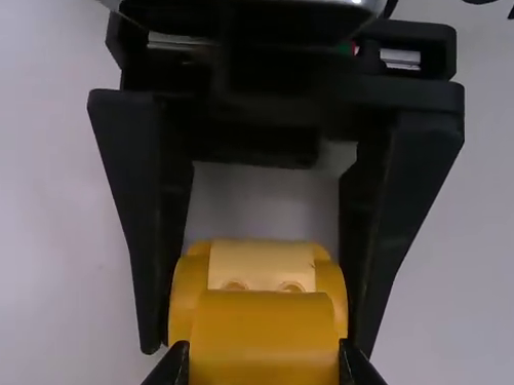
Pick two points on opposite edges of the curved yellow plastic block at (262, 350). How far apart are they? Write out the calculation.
Actual size ≈ 3.3 cm
Opposite edges: (189, 350), (340, 350)
Apparent size = 340 - 189 = 151 px
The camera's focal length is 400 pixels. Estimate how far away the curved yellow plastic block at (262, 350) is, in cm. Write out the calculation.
Distance from the camera = focal length × actual size / apparent size = 400 × 3.3 / 151 = 8.7 cm
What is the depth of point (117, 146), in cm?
11.1
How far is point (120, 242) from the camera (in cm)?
16.2
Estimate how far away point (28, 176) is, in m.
0.17
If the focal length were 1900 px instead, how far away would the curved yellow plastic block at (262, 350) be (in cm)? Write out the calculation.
Distance from the camera = focal length × actual size / apparent size = 1900 × 3.3 / 151 = 41.5 cm
